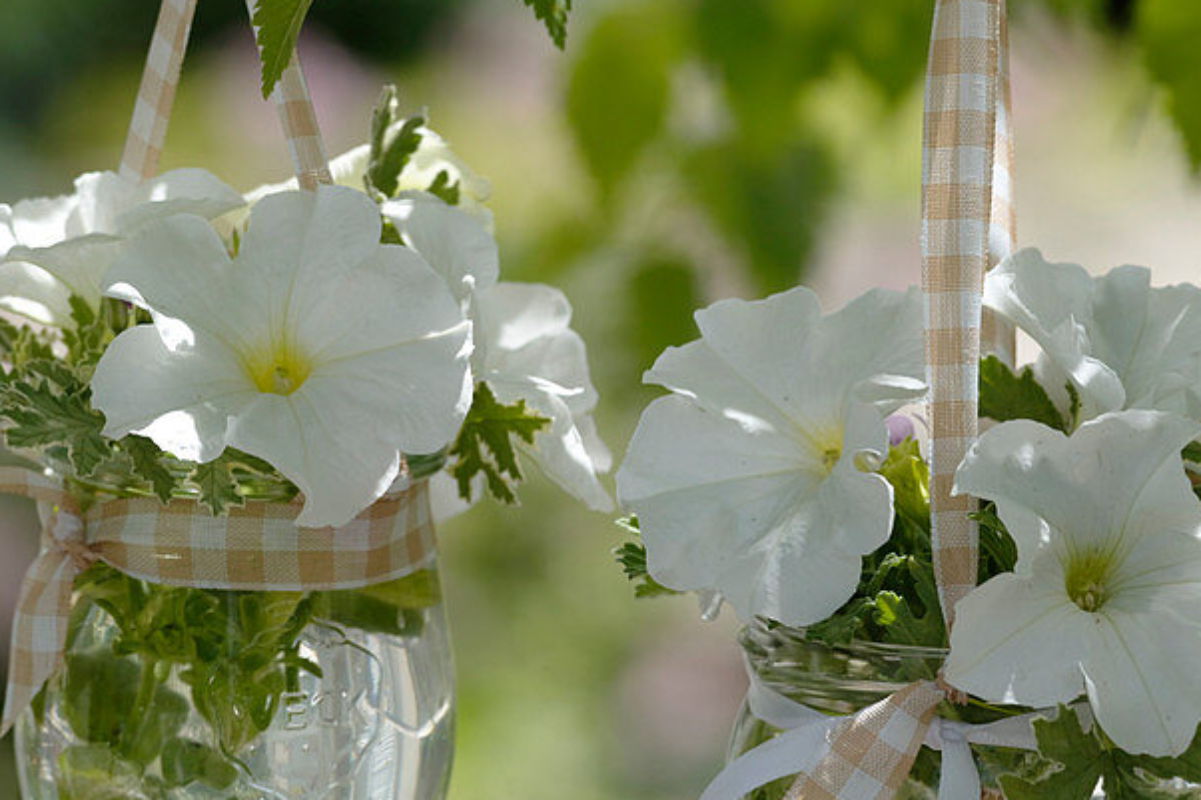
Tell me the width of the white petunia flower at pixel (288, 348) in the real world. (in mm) 63 millimeters.
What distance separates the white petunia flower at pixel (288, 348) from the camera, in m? 0.602 meters.
